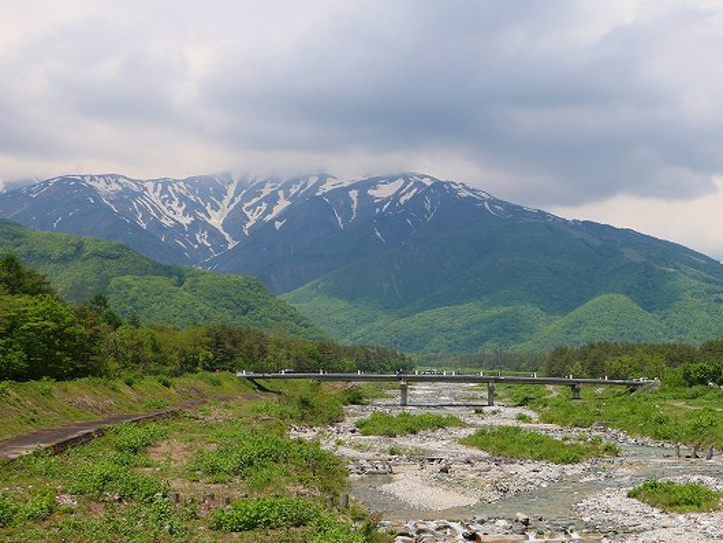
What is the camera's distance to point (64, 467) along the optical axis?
1641 inches

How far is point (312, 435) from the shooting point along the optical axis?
81.7 m

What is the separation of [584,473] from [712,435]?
75.1 feet

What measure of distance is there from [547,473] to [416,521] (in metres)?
20.3

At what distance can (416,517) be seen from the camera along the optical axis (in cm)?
3808

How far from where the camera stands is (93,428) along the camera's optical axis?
59.8 meters

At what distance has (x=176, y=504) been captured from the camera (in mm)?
34692

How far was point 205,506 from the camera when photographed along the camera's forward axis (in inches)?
1388

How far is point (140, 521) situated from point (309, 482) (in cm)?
1464

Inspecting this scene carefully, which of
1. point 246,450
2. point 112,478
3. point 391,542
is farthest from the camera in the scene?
point 246,450

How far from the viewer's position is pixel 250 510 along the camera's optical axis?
105ft

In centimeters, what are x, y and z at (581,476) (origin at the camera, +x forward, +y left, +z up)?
(5185, -1637, -1540)

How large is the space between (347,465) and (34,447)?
2108cm

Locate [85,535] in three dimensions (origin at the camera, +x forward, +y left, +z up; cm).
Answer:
(2865, 938, -954)

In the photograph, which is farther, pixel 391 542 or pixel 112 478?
pixel 112 478

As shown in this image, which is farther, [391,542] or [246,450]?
[246,450]

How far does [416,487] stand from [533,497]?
7.83m

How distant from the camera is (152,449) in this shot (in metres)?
55.2

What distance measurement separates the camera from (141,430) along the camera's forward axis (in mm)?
60061

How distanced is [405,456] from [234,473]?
2322cm

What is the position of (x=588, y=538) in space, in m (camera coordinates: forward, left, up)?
(32.07, -10.51, -12.49)

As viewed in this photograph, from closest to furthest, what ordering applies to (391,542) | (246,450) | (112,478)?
(391,542) < (112,478) < (246,450)
